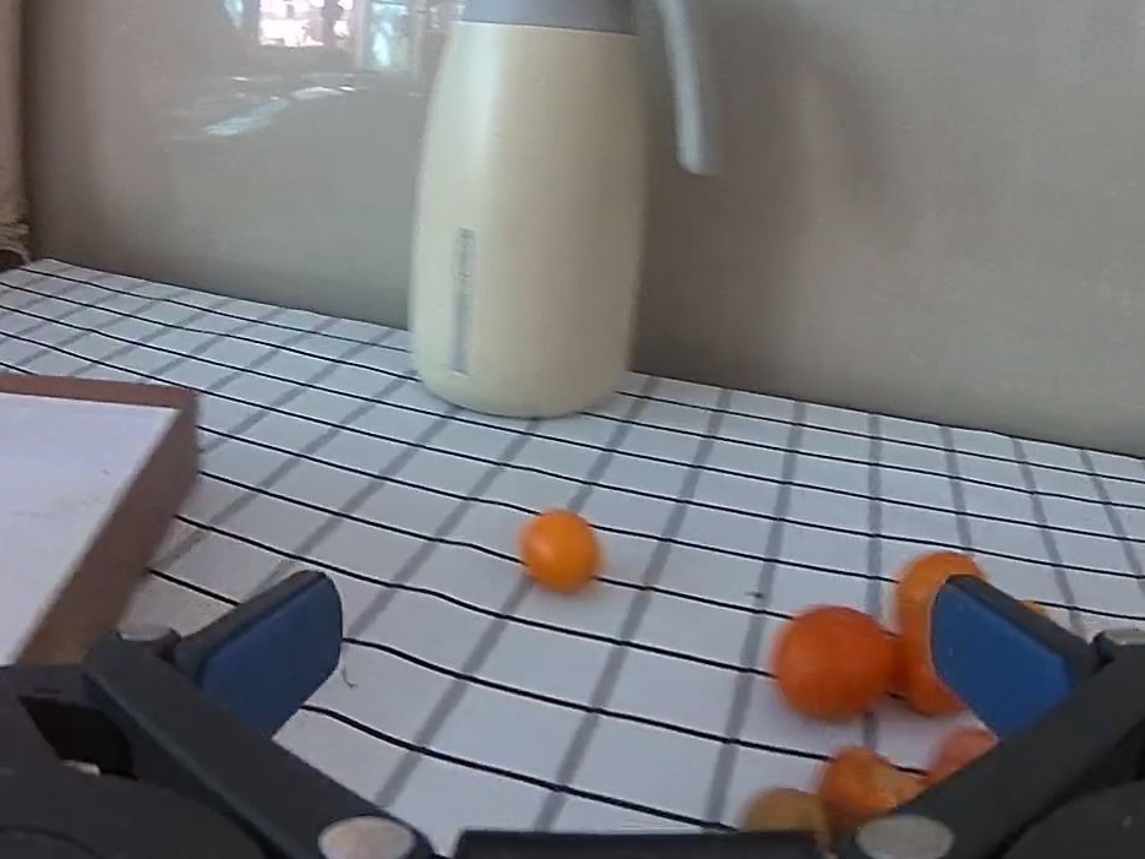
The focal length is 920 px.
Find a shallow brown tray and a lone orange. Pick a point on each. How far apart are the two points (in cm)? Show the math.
Shallow brown tray: pixel (1, 490), depth ~ 35.3 cm
Lone orange: pixel (561, 550), depth ~ 35.2 cm
Gap in the image plane ~ 27.0 cm
Depth gap = 35.3 - 35.2 = 0.1 cm
Distance = sqrt(gap in the image plane**2 + depth gap**2) = sqrt(27.0**2 + 0.1**2) = 27.0 cm
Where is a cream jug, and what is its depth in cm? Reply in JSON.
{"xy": [528, 181], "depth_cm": 47.0}
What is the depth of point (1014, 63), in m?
0.523
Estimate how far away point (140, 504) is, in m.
0.318
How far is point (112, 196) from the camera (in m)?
0.711
